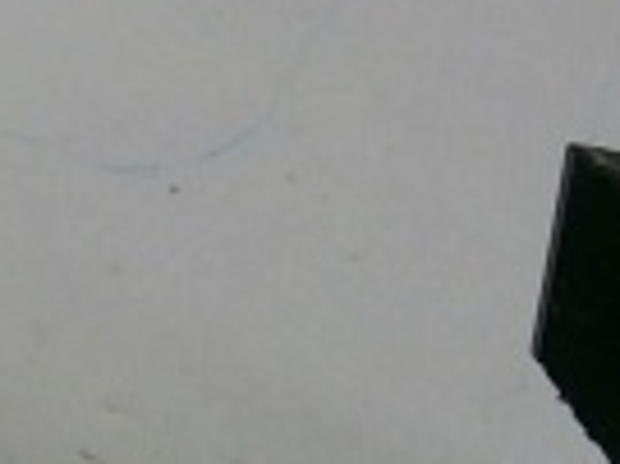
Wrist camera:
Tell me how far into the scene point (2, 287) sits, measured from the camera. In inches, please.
7.3
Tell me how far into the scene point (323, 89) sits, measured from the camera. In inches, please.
9.7
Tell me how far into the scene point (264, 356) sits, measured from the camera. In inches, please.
7.4
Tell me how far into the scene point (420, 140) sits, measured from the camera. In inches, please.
9.5
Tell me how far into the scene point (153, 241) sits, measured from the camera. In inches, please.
8.0
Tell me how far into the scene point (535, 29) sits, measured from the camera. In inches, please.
11.0
